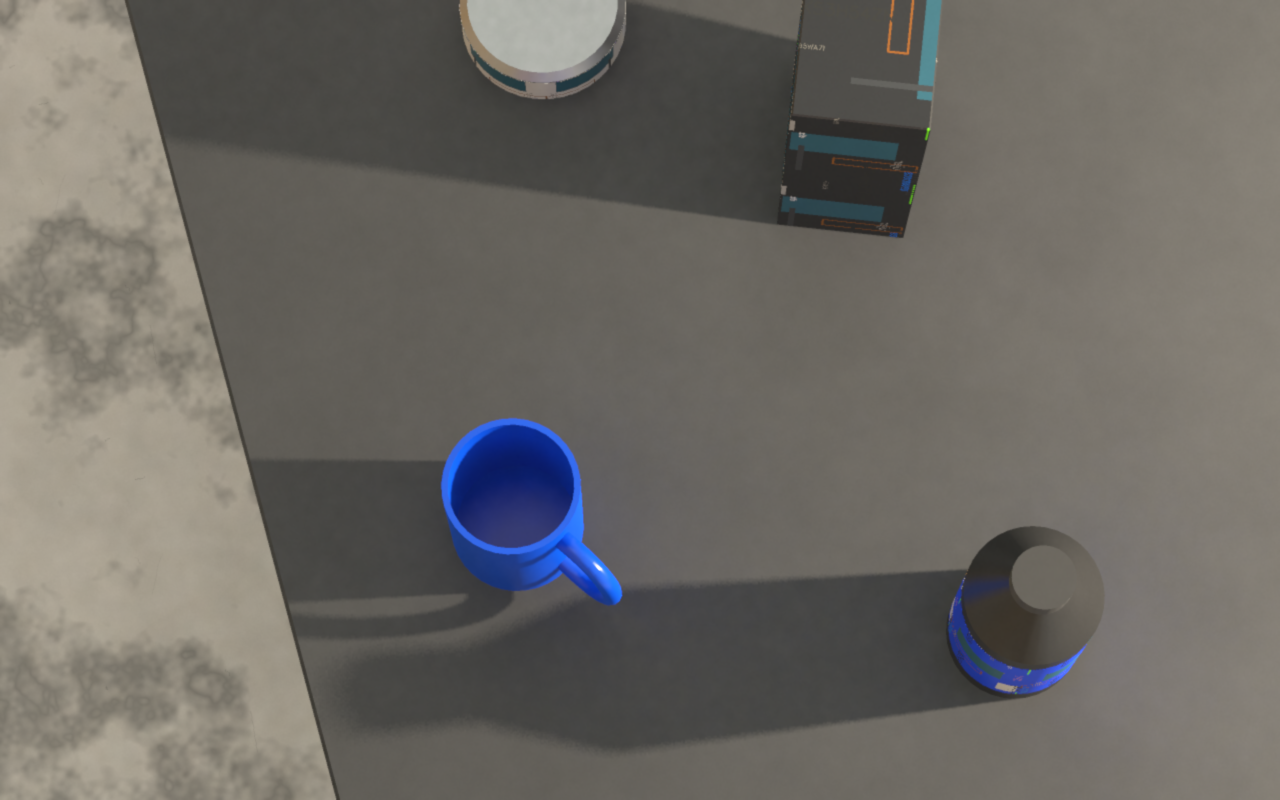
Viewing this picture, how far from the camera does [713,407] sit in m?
1.834

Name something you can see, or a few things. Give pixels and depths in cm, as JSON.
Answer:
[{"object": "bottle", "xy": [1024, 612], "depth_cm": 168.1}, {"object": "box", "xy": [859, 114], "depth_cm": 168.3}]

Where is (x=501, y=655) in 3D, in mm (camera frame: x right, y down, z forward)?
(-69, 127, 1804)

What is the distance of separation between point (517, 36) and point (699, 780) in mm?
388

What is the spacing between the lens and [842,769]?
1.790m

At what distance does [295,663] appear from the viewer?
2.506 metres

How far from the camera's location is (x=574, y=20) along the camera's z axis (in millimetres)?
1846

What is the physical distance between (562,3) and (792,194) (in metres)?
0.159

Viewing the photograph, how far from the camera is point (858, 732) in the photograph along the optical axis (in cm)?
179.4

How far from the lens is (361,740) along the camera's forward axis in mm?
1793

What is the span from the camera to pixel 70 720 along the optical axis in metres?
2.496

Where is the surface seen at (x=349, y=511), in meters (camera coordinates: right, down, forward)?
(-0.146, 0.056, 1.821)

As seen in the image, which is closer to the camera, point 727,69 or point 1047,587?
point 1047,587

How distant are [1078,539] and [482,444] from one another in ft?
1.004

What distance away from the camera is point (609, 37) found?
1845 mm

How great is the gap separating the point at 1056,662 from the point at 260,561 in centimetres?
94.0

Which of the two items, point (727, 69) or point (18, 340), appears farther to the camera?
point (18, 340)
